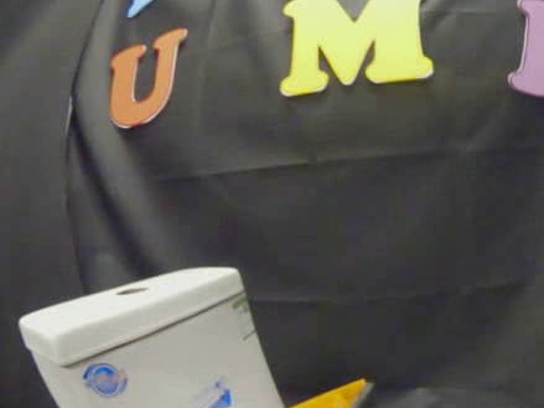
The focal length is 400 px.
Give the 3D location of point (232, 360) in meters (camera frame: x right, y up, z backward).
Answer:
(-0.088, -0.268, -0.597)

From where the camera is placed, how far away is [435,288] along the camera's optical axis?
1.00 m

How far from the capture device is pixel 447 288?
0.99 meters

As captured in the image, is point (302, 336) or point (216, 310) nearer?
point (216, 310)

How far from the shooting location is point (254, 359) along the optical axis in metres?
0.64

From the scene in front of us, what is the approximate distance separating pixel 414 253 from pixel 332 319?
1.123 feet

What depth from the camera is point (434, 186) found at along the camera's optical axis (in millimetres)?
967

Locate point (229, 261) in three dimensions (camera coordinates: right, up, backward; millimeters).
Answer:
(-140, -191, -1241)

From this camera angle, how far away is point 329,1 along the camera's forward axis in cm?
101.2

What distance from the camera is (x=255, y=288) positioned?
1223 millimetres

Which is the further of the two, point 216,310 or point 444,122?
point 444,122

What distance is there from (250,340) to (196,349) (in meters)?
0.14

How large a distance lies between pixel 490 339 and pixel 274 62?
1.11m

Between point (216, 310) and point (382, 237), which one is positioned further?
point (382, 237)

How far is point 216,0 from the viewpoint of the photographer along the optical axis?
1.18m

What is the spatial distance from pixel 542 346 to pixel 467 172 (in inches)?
24.42

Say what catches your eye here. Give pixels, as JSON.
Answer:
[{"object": "cistern", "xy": [148, 362]}]

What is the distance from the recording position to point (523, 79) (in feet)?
2.68
